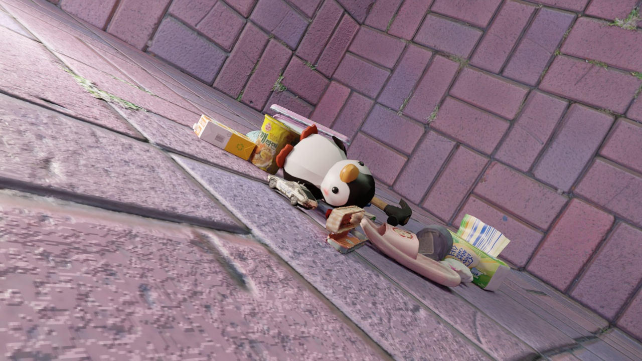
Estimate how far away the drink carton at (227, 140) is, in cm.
98.0
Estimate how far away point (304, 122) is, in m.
1.136
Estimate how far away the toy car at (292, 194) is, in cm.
83.5
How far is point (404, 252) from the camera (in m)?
0.842
